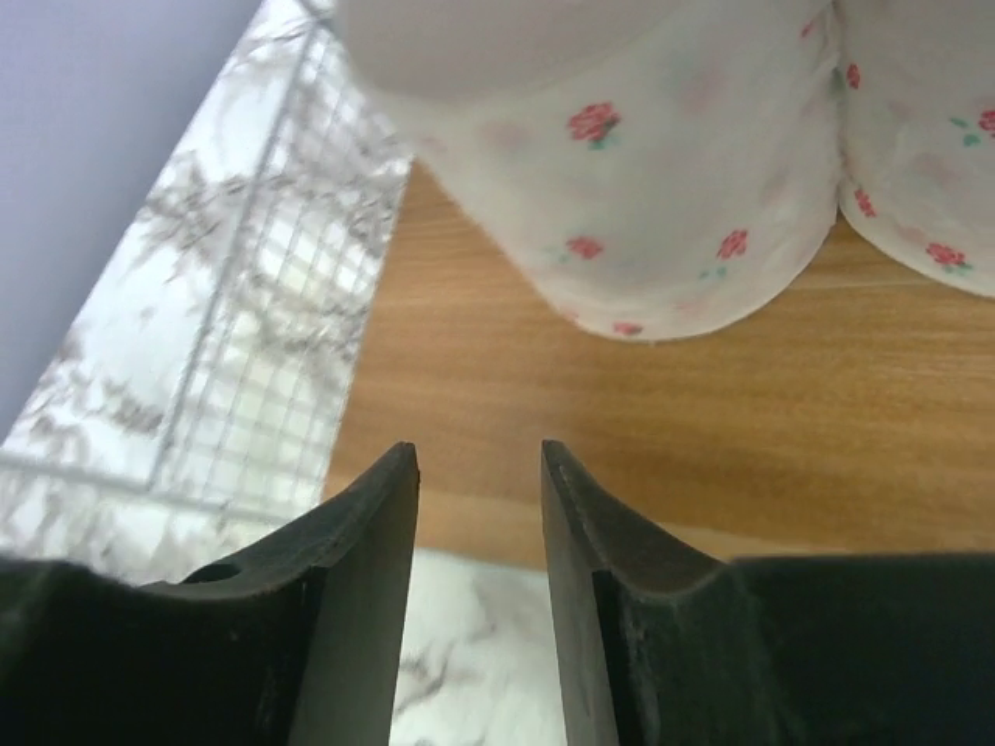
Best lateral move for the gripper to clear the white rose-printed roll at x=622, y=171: left.
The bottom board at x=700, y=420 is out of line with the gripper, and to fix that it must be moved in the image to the left.
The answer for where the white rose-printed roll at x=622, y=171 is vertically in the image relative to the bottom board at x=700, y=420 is up.
